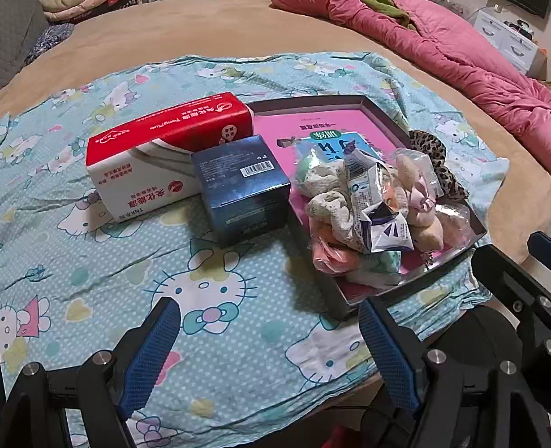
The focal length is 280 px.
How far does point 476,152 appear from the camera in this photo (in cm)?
42.0

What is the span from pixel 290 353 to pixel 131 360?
16.6cm

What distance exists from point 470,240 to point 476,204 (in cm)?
9.2

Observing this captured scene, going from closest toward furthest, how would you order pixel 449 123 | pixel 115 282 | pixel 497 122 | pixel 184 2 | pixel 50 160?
1. pixel 115 282
2. pixel 50 160
3. pixel 449 123
4. pixel 497 122
5. pixel 184 2

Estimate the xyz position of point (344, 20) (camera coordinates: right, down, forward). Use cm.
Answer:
(26.4, -76.8, 81.0)

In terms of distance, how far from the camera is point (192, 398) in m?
0.18

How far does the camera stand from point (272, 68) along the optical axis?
527 mm

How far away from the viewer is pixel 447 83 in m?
0.63

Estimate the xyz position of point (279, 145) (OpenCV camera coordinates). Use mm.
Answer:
(5, -105, 357)

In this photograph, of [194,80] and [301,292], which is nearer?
[301,292]

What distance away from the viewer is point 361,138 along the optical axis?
0.39 meters

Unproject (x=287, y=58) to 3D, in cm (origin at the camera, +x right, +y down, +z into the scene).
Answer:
(3.0, -39.0, 56.3)

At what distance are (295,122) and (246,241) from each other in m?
0.21

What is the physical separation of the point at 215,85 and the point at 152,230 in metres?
0.33

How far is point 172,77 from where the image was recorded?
482 mm

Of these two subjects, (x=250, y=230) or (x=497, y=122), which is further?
(x=497, y=122)

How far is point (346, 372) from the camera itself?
21.6 cm

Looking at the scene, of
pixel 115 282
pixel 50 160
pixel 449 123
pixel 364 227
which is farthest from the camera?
pixel 449 123

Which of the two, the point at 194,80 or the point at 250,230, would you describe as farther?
the point at 194,80

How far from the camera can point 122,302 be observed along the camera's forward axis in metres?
0.22

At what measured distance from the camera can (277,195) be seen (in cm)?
24.6

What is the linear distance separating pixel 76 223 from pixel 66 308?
0.11 m

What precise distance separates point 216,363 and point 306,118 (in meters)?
0.35
